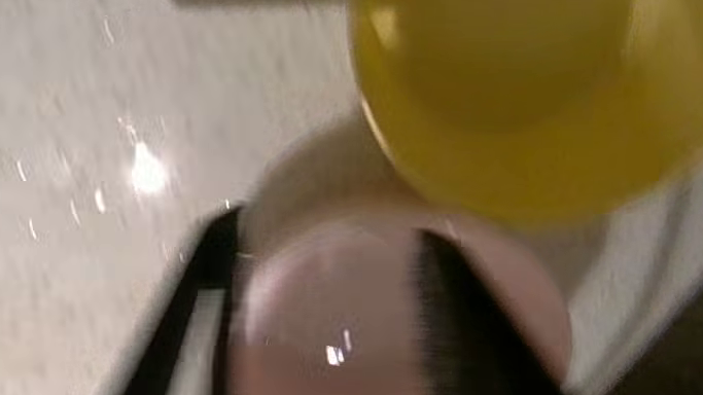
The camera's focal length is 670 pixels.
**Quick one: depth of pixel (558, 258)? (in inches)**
10.7 in

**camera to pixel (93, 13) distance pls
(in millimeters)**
205 mm

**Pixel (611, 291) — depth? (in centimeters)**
28.3 cm

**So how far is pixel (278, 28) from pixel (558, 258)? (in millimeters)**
140 mm

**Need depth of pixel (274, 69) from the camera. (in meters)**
0.222 m

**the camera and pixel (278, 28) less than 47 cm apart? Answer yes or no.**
Yes

